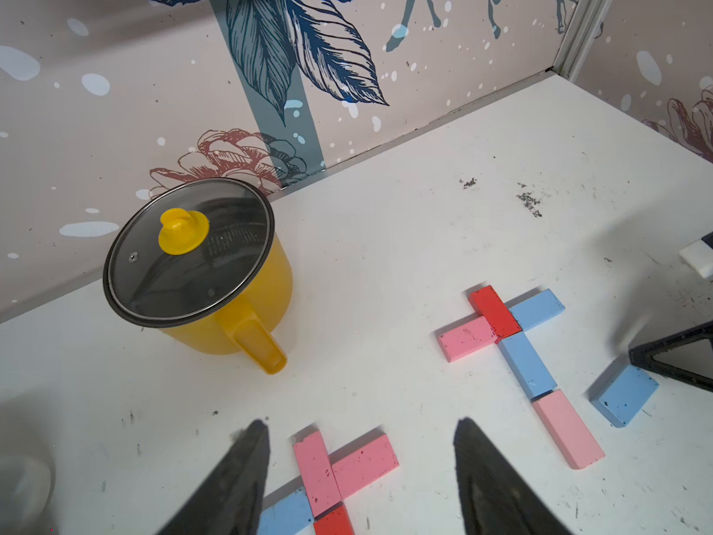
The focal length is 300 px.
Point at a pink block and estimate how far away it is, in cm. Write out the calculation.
Position in the image: (579, 446)
Endpoints: (553, 438), (582, 420)
Apparent size = sqrt((582 - 553)^2 + (438 - 420)^2) = 34 px
Physical size ≈ 3.3 cm
Depth = focal length * physical size / apparent size = 300 * 3.3 / 34 = 29.1 cm
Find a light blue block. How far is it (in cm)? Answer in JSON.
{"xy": [537, 309], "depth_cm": 35.4}
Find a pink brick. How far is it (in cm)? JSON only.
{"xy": [312, 455], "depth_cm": 29.6}
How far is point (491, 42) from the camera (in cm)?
54.9
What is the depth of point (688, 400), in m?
0.307
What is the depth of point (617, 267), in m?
0.389
